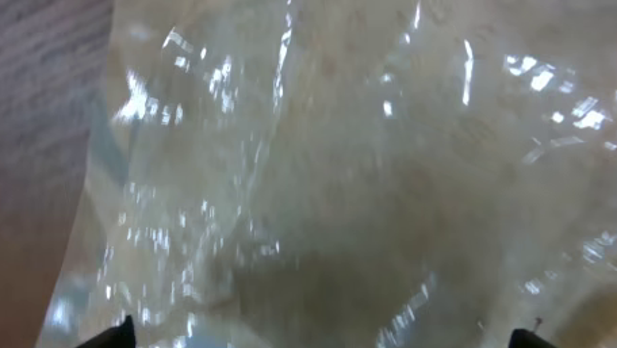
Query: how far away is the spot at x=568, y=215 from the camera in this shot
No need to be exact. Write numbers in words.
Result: eleven centimetres
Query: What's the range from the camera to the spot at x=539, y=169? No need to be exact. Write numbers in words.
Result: eleven centimetres
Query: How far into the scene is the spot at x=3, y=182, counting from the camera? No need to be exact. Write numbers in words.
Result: fourteen centimetres
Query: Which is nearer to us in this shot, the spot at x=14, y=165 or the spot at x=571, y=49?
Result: the spot at x=571, y=49
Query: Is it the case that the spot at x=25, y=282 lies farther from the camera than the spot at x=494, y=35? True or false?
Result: true
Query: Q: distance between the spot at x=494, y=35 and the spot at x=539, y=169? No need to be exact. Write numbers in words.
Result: four centimetres
